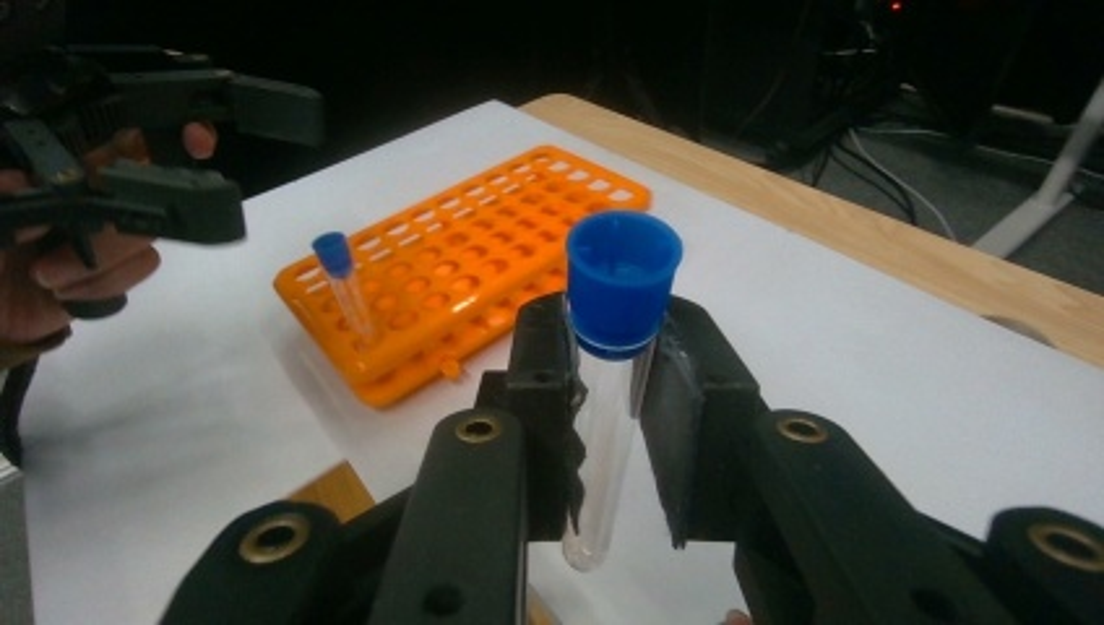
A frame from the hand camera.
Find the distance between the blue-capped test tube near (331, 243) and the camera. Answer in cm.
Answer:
27.3 centimetres.
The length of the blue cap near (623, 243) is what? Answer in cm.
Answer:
1.9 centimetres.
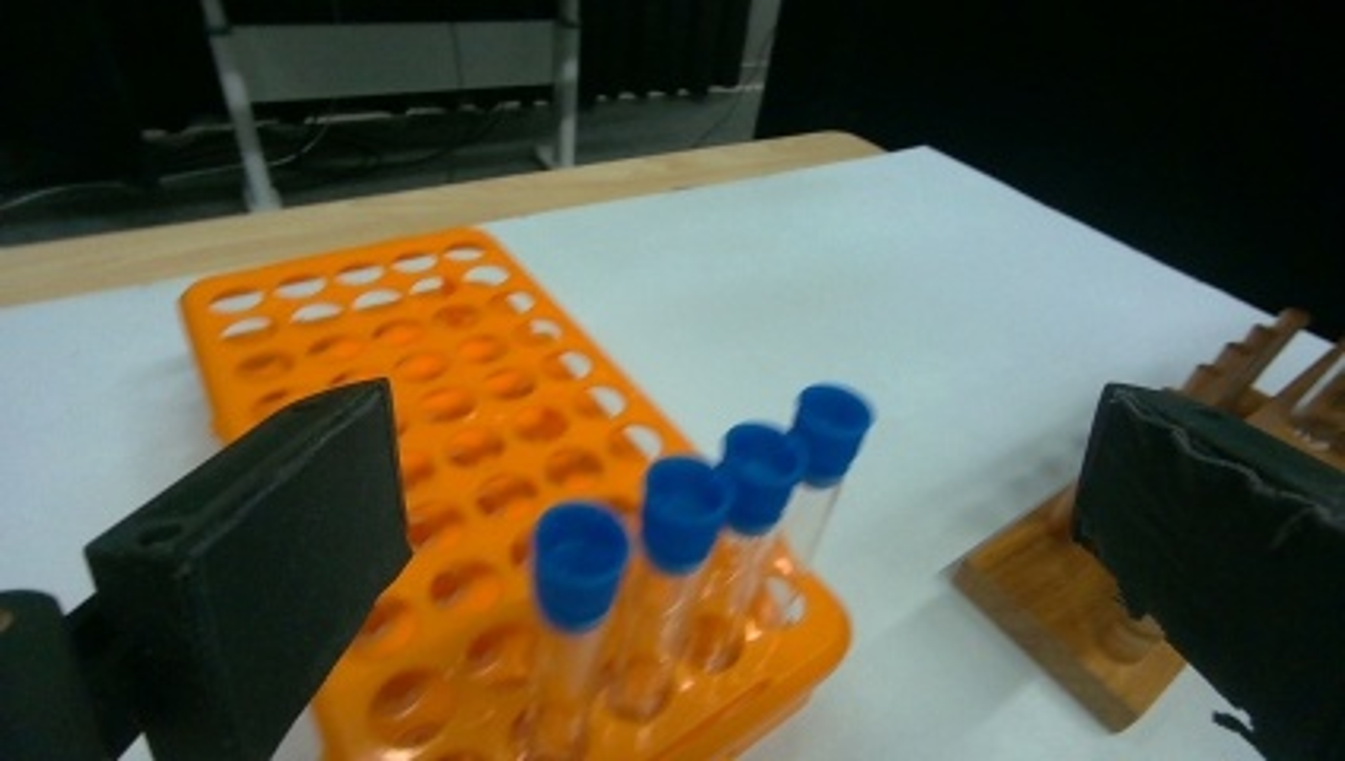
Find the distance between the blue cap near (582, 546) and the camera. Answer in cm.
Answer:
11.3 centimetres.
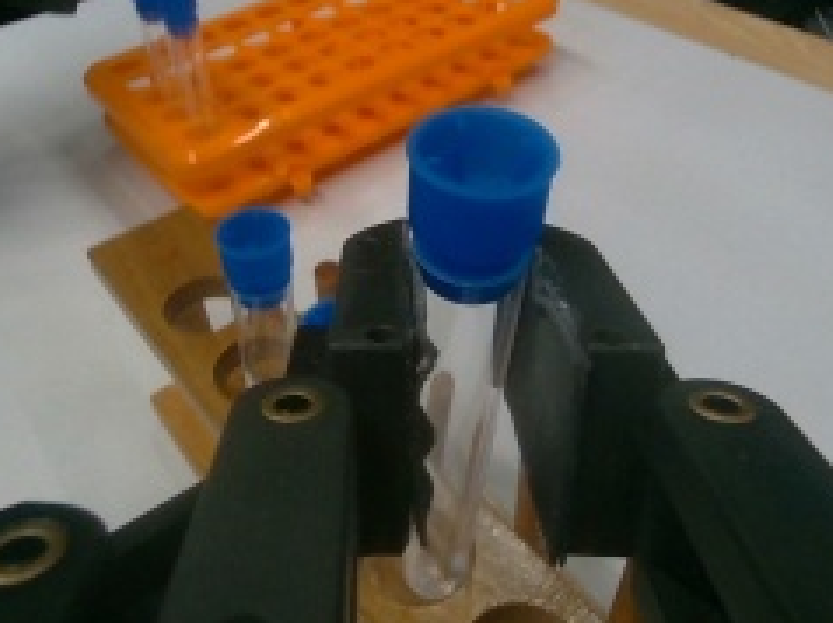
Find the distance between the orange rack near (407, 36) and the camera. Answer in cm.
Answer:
40.3 centimetres.
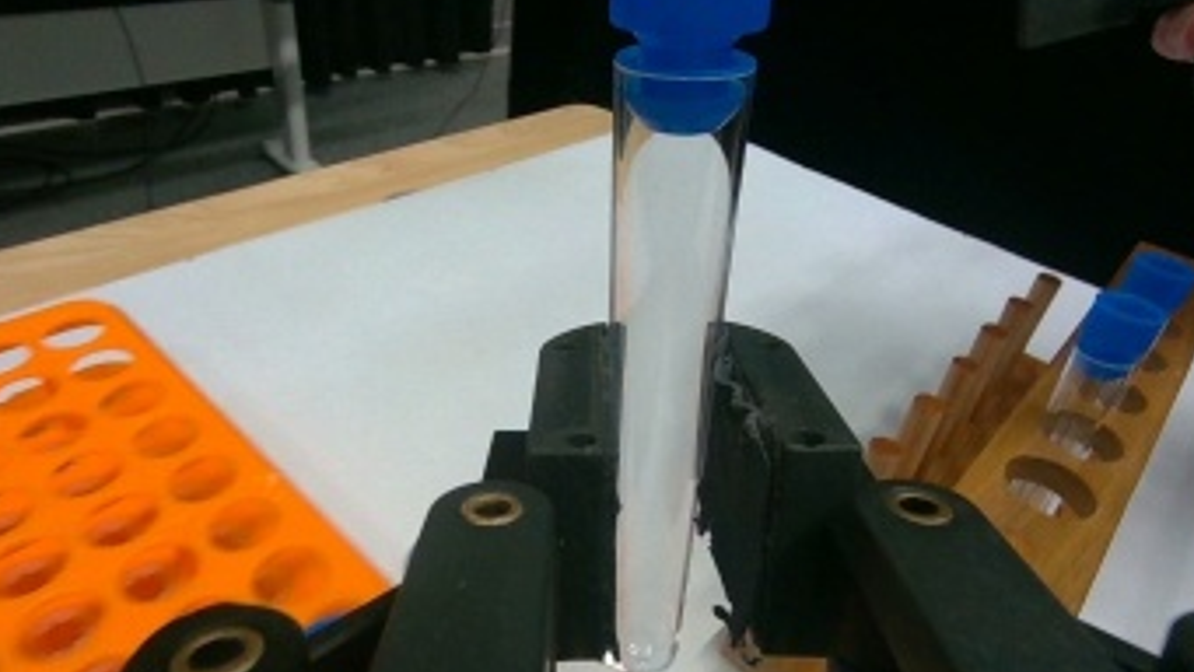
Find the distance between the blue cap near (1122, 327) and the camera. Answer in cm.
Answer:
18.9 centimetres.
